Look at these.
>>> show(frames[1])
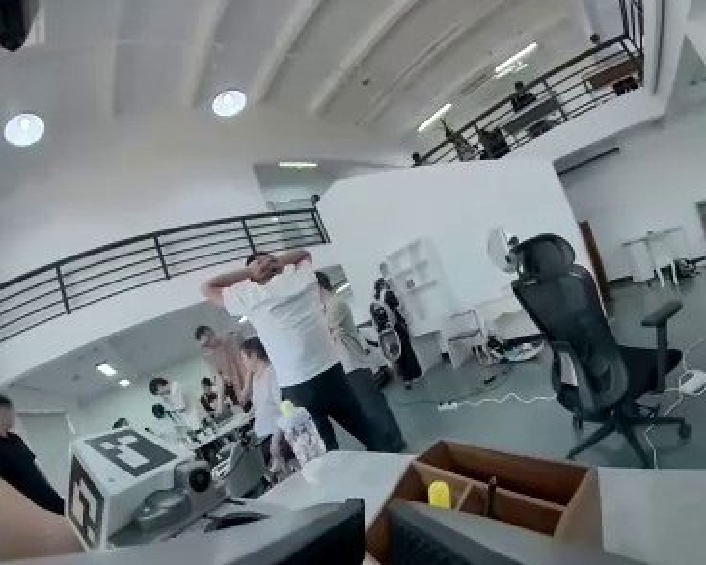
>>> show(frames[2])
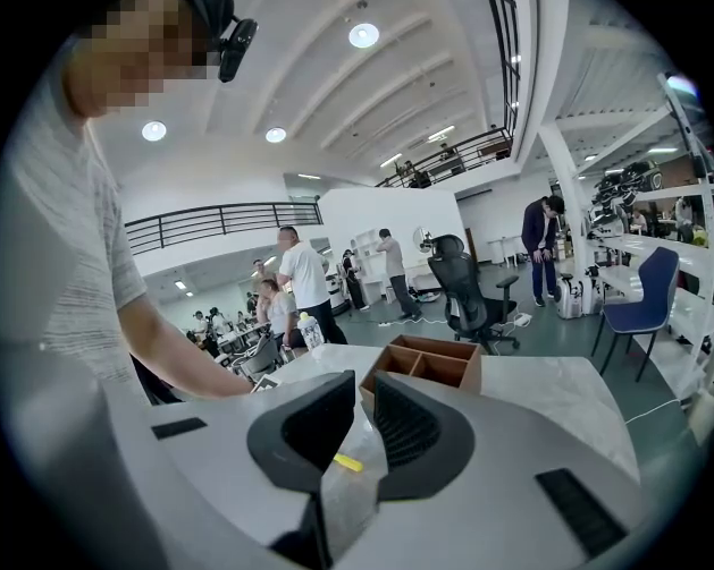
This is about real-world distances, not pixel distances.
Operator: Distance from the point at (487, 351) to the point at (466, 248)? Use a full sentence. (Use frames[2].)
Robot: The real-world distance between the point at (466, 248) and the point at (487, 351) is approximately 2.57 meters.
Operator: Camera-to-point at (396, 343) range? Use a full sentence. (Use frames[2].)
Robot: The estimated depth of the point at (396, 343) from the camera is 0.40 meters.
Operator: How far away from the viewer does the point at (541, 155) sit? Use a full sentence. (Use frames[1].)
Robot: From where the picture was taken, the point at (541, 155) is about 4.04 meters away.
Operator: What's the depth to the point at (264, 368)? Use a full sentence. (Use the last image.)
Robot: The camera depth at the point at (264, 368) is 1.32 meters.
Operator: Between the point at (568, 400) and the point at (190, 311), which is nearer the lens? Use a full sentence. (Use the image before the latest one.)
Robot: Measured from the camera, the closer of the point at (190, 311) and the point at (568, 400) is the point at (568, 400).
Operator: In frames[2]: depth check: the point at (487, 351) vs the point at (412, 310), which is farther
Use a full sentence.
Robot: Comparing the point at (412, 310) and the point at (487, 351), the more distant object is the point at (412, 310).
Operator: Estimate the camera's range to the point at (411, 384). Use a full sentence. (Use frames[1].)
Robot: The camera is separated from the point at (411, 384) by 3.77 meters.
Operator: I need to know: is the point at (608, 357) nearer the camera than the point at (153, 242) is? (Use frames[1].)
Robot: yep
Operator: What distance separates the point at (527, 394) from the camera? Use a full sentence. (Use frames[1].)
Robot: The distance from the camera to the point at (527, 394) is 2.09 meters.
